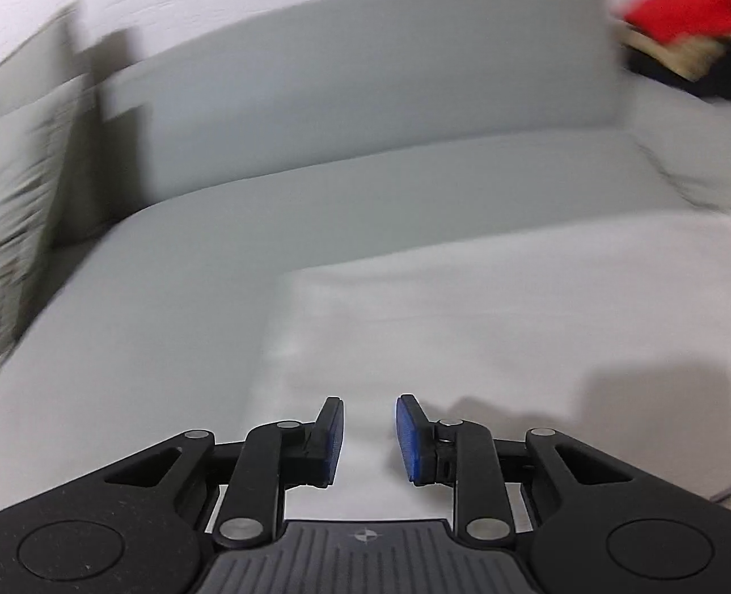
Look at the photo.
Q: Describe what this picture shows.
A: A black gripper with blue-edged fingertips is held open in front of a pale cloth lying on a light grey sofa, with cushions on the left and a red item in the top right corner.
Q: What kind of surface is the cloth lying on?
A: It is lying on the seat of a sofa.
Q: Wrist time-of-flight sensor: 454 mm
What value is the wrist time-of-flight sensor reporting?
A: 454 mm
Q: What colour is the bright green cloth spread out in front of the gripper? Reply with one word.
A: White
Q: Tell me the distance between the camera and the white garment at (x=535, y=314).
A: 292 mm
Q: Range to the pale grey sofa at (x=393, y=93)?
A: 567 mm
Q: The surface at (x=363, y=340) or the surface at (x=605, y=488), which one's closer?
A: The surface at (x=605, y=488)
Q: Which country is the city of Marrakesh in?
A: Marrakesh is in Morocco.
